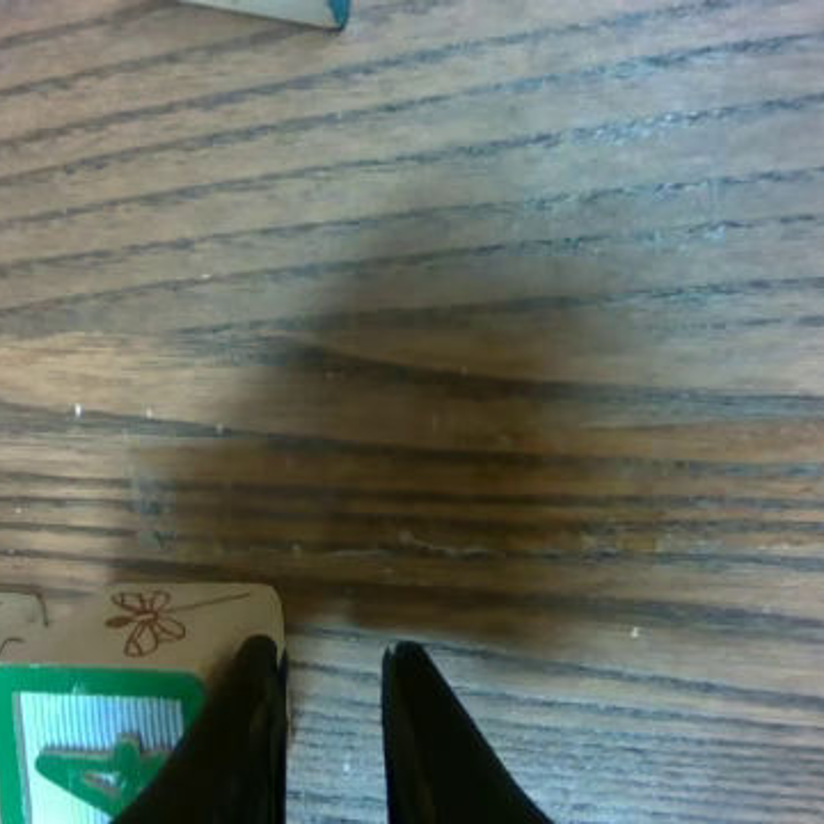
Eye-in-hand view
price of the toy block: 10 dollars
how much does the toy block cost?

10 dollars

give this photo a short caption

gripper over a wooden surface

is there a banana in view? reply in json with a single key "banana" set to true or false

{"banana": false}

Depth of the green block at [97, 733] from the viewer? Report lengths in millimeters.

84 mm

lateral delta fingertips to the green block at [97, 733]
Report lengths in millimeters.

29 mm to the left

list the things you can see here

wooden surface, dark gripper tips, wooden block with a green face, part of a pale and blue object

